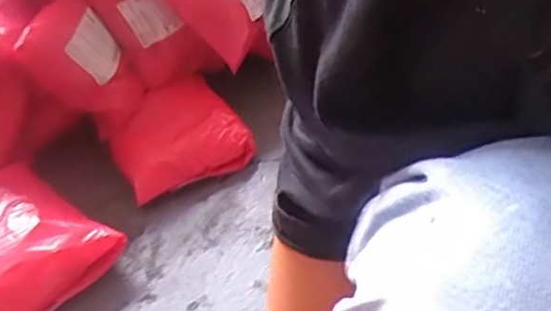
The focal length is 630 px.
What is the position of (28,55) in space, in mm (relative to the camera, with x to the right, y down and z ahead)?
(-313, -127, 824)

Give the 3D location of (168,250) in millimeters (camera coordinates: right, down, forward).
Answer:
(-128, 115, 769)

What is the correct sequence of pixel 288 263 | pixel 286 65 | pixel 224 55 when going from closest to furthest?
pixel 286 65, pixel 288 263, pixel 224 55

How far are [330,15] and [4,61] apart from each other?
2.206 ft

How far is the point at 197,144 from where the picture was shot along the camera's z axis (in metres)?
0.86

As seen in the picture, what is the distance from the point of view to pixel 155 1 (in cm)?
95.5

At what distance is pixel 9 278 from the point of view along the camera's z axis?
0.70 meters

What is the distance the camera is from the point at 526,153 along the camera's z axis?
0.625 ft

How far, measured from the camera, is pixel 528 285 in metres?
0.15

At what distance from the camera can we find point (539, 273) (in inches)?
5.95

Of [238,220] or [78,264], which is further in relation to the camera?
[238,220]

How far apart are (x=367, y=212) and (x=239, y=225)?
555mm

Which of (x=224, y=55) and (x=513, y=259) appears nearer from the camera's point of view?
(x=513, y=259)

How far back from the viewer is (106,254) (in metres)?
0.74

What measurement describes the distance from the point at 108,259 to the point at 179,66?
363 mm

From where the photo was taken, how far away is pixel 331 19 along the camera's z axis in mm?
250

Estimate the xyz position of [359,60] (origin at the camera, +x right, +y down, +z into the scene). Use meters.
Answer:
(0.031, -0.035, 0.229)

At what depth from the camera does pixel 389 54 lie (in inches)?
8.67

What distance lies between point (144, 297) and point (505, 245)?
615 millimetres

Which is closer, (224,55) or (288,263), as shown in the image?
(288,263)

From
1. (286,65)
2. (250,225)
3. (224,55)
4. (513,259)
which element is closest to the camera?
(513,259)

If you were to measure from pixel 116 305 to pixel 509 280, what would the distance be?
0.62m

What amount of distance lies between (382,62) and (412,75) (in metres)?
0.01
